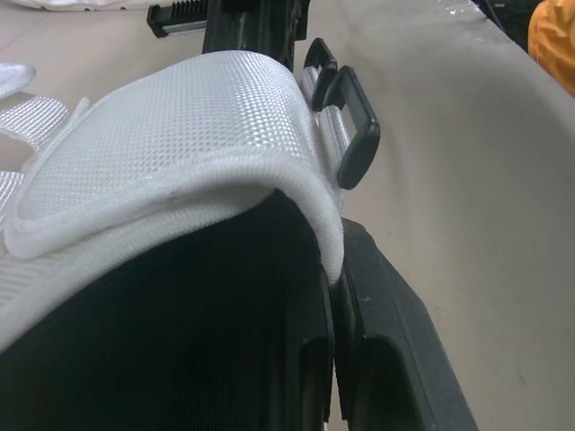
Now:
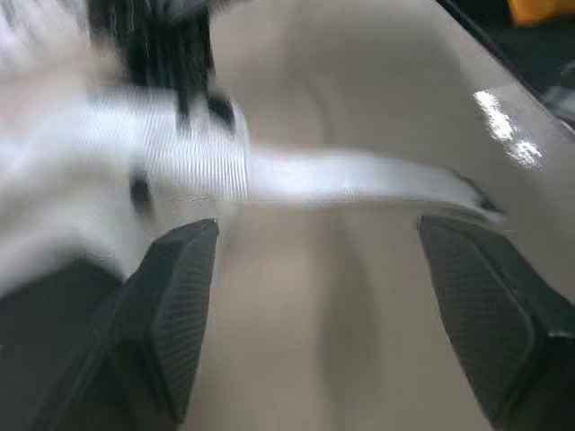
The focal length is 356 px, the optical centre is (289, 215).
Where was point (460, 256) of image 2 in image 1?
on the gripper
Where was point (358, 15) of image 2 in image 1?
[431, 46]
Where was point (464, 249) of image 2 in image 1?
on the gripper
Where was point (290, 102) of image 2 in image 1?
hidden
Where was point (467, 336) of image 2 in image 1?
on the gripper
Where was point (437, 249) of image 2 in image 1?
on the gripper
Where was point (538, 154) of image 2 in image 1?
out of view
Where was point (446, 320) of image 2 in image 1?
on the gripper
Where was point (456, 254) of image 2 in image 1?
on the gripper
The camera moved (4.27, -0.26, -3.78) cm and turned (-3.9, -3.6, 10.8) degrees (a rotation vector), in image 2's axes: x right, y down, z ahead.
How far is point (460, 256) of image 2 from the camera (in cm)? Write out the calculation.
Match in image 1: it moves with the camera, so can't triangulate
Depth ≈ 7.8 cm
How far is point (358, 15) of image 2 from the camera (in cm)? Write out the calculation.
Match in image 1: (431, 46)
Lens distortion: small
Corrected for the turn = (431, 46) rotated by (3.9, 3.6, -10.8) degrees = (424, -17)
Shift in x = 424 - 358 = 66 px
Pixels from centre = 424 - 289 = 135 px
Depth = (focal length · move right - pixels from centre · move ahead) / shift = (356 · 4.27 - 135 · (-3.78)) / 66 = (1520.12 - (-510.3)) / 66 = 2030.42 / 66 = 30.8 cm
